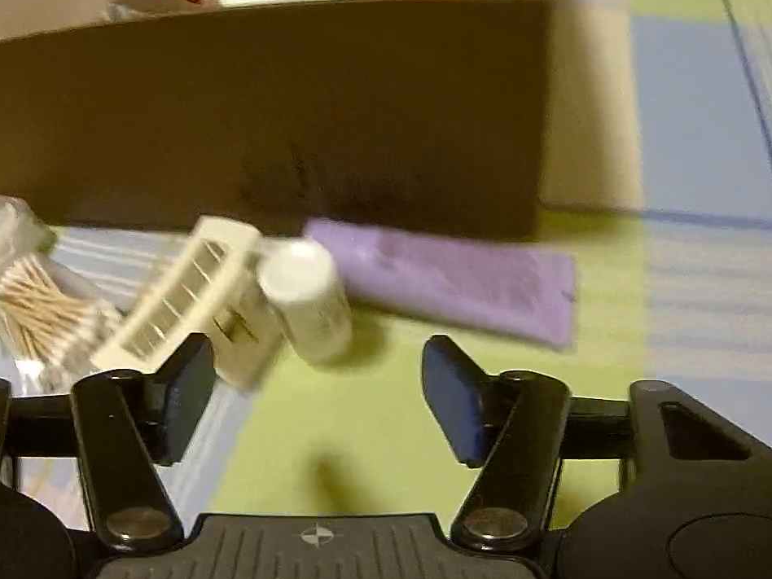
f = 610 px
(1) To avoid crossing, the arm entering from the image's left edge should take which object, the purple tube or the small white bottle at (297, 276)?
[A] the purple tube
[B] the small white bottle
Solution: [B]
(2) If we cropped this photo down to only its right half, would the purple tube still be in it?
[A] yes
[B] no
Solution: [A]
